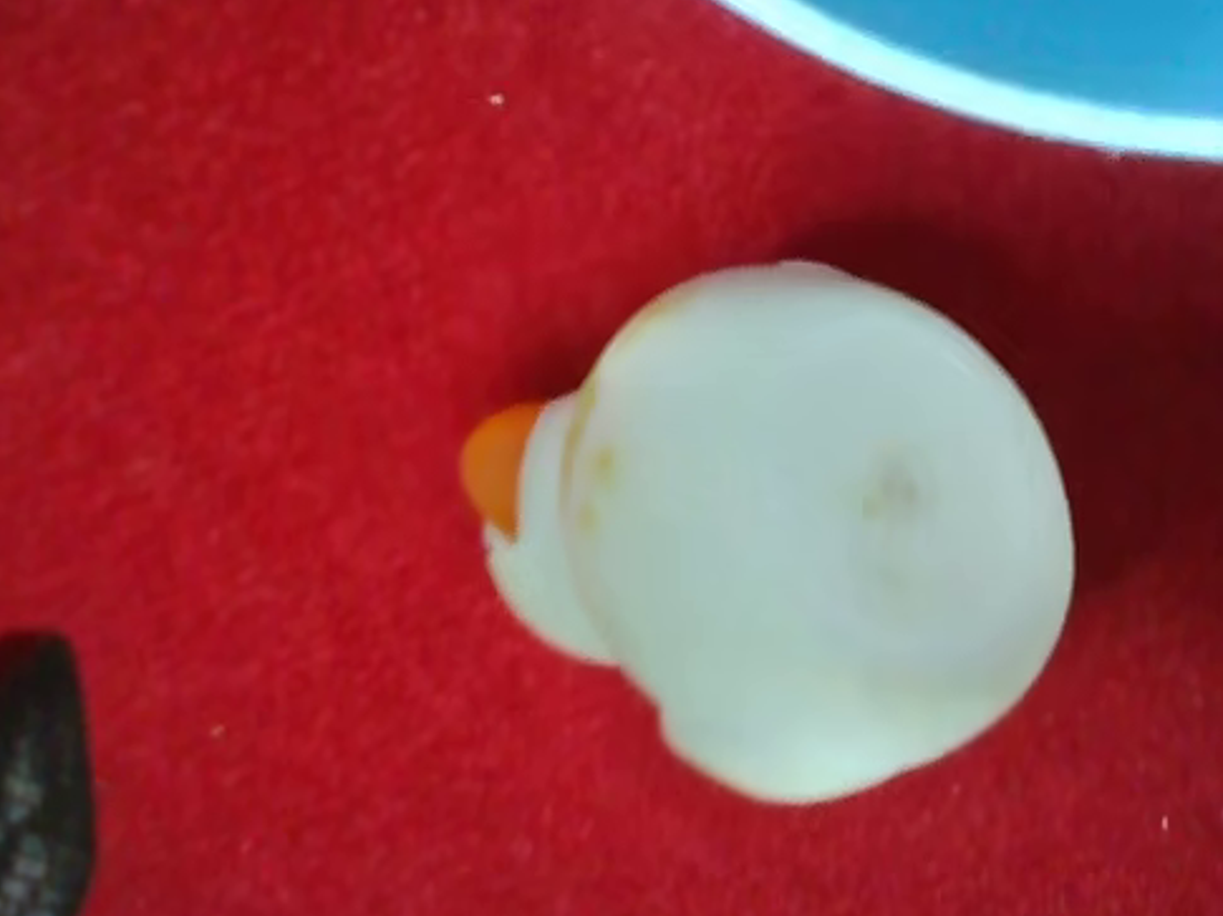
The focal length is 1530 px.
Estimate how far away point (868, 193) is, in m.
0.147
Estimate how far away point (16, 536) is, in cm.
17.3
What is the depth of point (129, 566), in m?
0.172
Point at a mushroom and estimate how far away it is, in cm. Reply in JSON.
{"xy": [810, 531], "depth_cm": 11.9}
